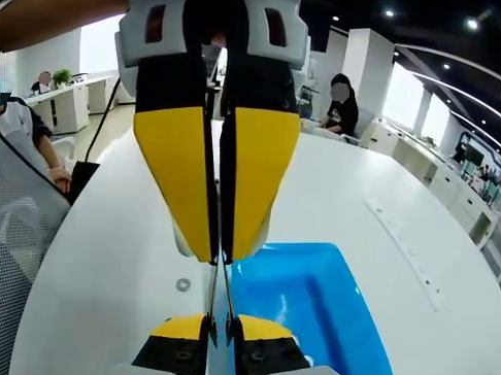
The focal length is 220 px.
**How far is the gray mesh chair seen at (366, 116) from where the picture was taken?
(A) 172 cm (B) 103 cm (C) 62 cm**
A

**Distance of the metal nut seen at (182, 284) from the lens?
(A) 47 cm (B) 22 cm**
B

